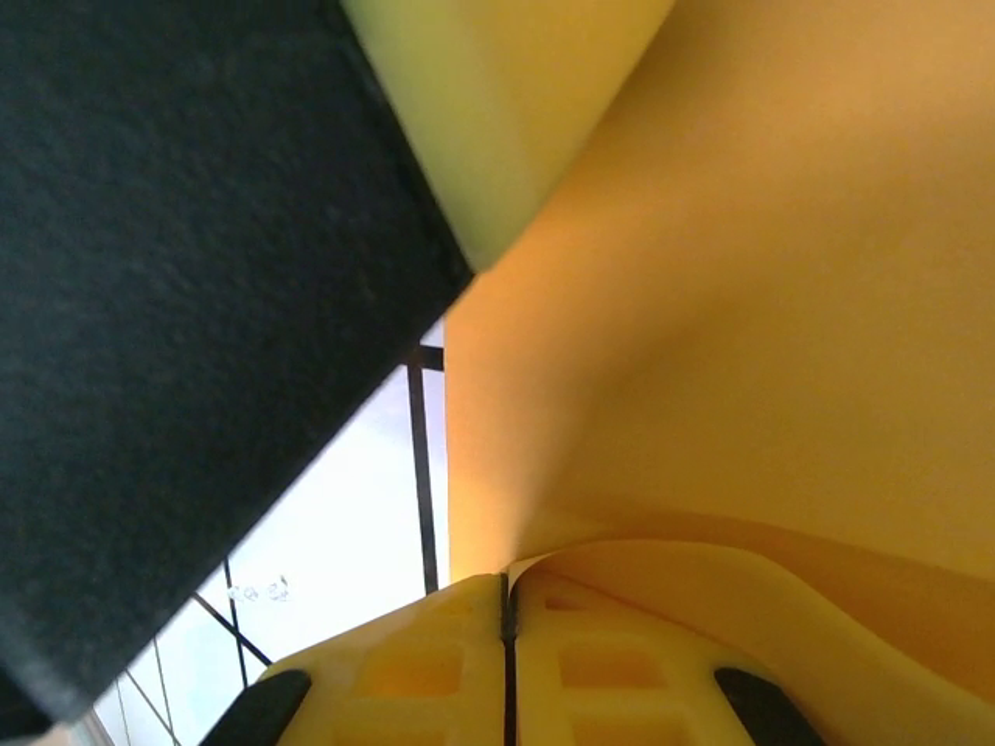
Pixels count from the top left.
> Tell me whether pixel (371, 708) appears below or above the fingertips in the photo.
below
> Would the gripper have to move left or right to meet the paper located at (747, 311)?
right
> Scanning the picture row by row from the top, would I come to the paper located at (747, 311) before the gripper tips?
yes
